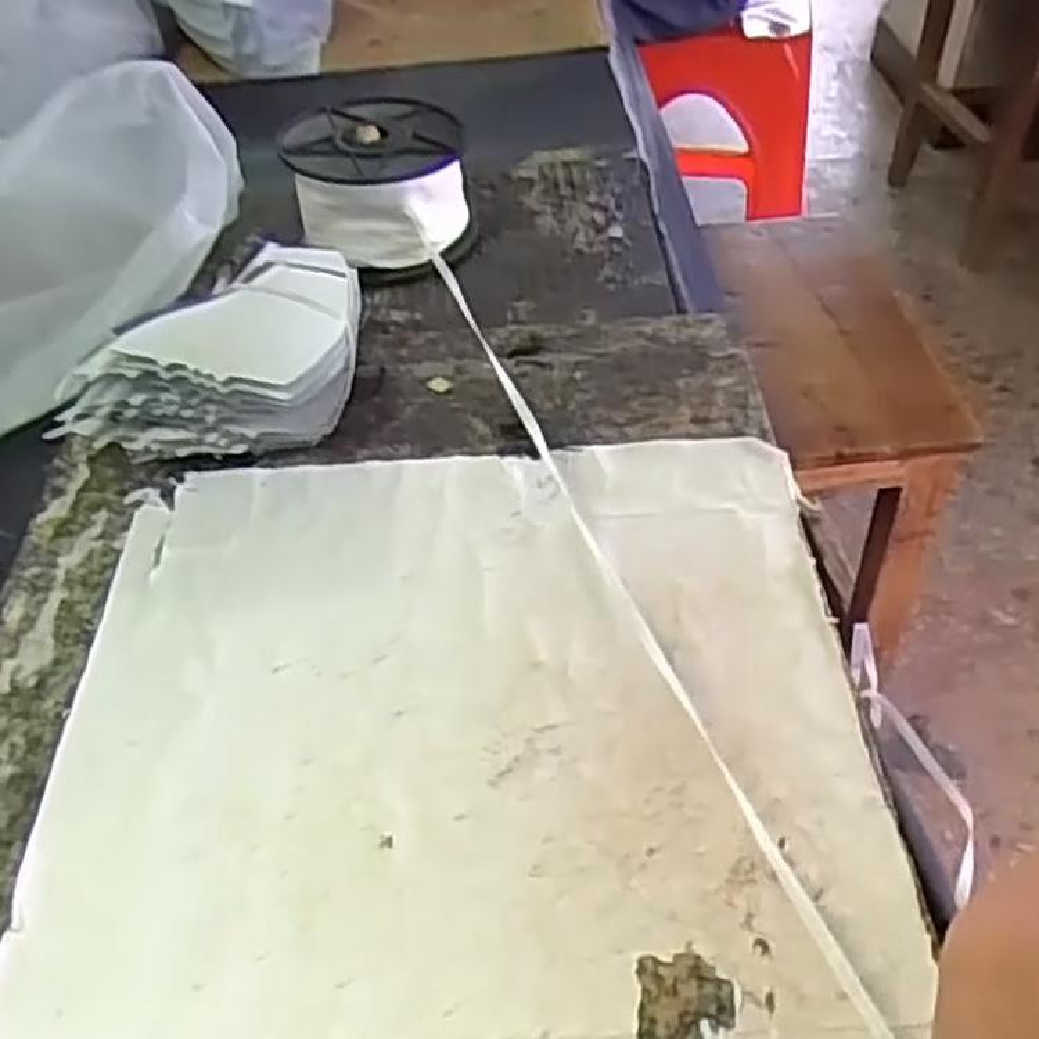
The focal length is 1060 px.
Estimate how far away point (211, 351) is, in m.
0.410
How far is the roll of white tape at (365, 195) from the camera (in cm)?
54.8
